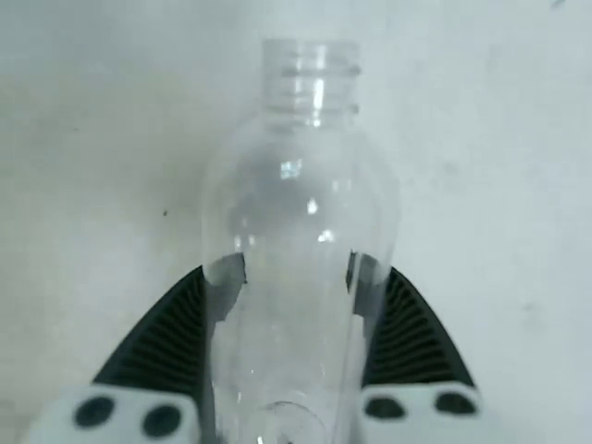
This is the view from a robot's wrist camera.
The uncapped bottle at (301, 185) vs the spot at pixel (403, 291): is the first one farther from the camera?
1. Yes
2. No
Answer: 1.
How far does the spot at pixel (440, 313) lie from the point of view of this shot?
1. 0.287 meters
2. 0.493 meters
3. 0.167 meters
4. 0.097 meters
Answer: 3.
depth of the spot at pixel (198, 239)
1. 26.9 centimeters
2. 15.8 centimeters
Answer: 2.
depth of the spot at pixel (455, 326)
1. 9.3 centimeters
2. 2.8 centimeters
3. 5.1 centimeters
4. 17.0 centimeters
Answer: 4.
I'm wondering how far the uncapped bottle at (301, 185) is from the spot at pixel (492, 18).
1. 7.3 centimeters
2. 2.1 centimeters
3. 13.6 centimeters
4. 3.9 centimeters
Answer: 1.
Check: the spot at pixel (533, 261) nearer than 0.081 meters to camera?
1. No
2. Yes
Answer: 1.
